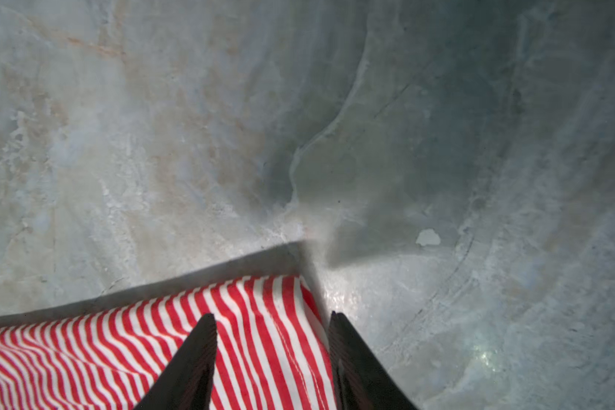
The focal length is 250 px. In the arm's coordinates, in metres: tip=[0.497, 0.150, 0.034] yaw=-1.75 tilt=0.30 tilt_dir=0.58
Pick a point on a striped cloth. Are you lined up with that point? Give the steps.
Striped cloth: at (90, 361)
Spot straight below the gripper: (275, 299)
Offset right in the picture ~ -0.117 m
Offset up in the picture ~ -0.064 m
Picture right, in the arm's axes = (cos(yaw), sin(yaw)) = (cos(-1.75), sin(-1.75)) = (-0.178, -0.984)
Picture up, in the arm's axes = (-sin(yaw), cos(yaw)) = (0.984, -0.178)
Move = offset right * picture right + offset up * picture up = -0.117 * (-0.178, -0.984) + (-0.064) * (0.984, -0.178) = (-0.042, 0.127) m
New position = tip + move = (0.497, 0.150) + (-0.042, 0.127) = (0.455, 0.277) m
Length of the move = sqrt((-0.042)**2 + 0.127**2) = 0.134 m
Lined up (within 0.02 m)? 0.134 >= 0.02, so no
